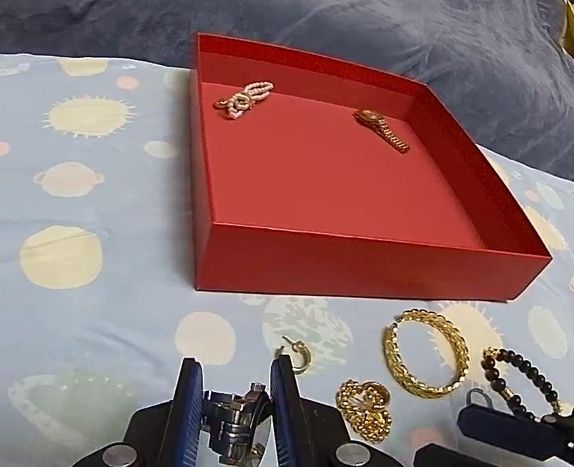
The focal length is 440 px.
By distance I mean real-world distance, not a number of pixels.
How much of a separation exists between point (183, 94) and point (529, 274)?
31.1 centimetres

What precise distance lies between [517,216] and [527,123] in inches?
33.29

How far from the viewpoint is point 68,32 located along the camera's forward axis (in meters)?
0.678

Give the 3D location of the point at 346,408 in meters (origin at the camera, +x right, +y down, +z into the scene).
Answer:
(0.031, 0.086, 0.203)

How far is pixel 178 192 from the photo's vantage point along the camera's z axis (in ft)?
0.887

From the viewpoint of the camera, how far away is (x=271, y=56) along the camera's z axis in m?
0.379

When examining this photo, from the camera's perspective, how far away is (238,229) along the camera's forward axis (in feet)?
0.642

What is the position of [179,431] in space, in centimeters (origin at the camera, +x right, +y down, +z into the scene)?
(-2.2, 4.2, 8.4)

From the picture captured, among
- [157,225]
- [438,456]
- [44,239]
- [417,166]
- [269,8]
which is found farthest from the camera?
[269,8]

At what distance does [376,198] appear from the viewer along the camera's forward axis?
33.5 centimetres

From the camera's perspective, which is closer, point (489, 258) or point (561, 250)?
point (489, 258)

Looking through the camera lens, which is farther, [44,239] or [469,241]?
[469,241]

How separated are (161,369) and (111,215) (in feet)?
0.330

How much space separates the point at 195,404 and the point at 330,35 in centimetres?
82.1

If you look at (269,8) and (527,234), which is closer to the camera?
(527,234)

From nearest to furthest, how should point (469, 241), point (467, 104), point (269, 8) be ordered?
1. point (469, 241)
2. point (269, 8)
3. point (467, 104)

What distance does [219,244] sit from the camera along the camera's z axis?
0.200 meters

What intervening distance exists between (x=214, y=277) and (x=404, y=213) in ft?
0.586

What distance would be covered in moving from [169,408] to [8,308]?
0.444ft

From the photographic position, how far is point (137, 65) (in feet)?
1.235

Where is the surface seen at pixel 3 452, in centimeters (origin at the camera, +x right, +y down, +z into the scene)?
(-11.2, 8.7, 13.2)

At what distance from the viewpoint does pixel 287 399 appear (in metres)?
0.097

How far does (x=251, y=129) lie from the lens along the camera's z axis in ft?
1.143
